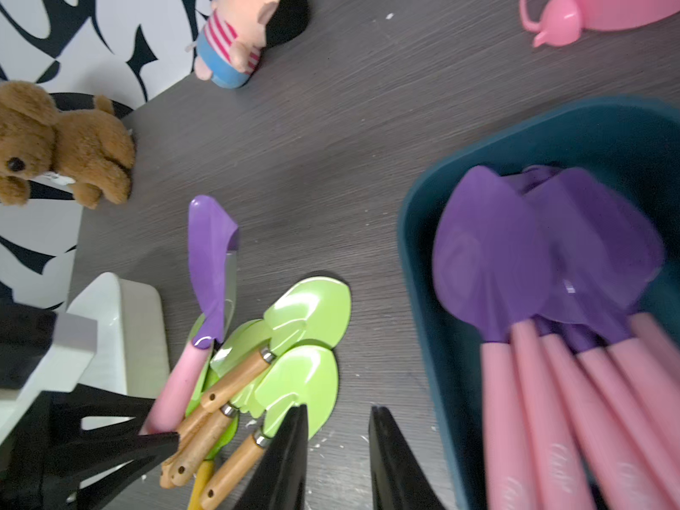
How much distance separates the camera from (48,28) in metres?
0.502

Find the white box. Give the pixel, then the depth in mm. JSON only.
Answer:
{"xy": [136, 318], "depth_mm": 375}

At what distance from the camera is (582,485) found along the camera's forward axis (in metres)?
0.149

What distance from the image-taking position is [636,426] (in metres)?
0.150

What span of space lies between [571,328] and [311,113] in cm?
33.5

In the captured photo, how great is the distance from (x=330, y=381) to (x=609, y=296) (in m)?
0.219

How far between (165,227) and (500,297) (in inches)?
19.24

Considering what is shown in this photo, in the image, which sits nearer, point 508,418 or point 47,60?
point 508,418

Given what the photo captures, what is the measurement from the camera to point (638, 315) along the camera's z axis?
0.569 feet

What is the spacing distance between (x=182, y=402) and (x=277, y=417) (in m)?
0.106

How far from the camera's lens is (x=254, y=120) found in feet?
1.364

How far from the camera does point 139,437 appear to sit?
0.678 ft

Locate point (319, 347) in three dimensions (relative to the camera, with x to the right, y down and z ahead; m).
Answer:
(-0.021, 0.086, 0.283)

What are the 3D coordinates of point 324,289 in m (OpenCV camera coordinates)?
(-0.017, 0.034, 0.294)

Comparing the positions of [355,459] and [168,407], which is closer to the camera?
[168,407]

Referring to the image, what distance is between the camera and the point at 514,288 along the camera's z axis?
18.9cm

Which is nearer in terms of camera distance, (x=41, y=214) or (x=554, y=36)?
(x=554, y=36)

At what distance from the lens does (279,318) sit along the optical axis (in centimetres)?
30.7
